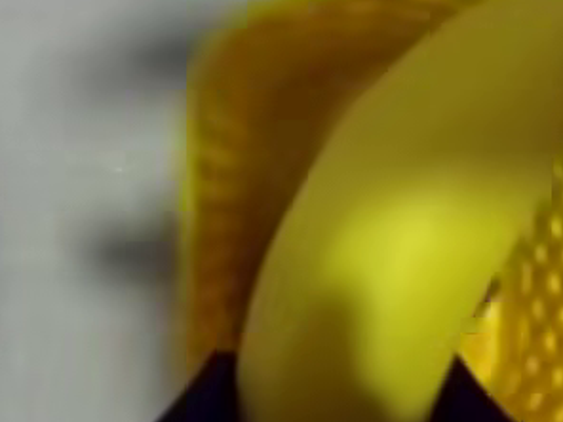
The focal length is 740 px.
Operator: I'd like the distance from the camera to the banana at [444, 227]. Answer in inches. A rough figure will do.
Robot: 4 in
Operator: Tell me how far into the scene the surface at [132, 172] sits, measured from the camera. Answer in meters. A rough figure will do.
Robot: 0.36 m
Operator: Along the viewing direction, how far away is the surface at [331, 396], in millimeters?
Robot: 98 mm
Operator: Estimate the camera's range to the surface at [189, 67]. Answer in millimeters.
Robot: 358 mm
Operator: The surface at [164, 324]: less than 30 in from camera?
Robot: Yes
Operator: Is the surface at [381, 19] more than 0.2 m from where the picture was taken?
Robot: Yes
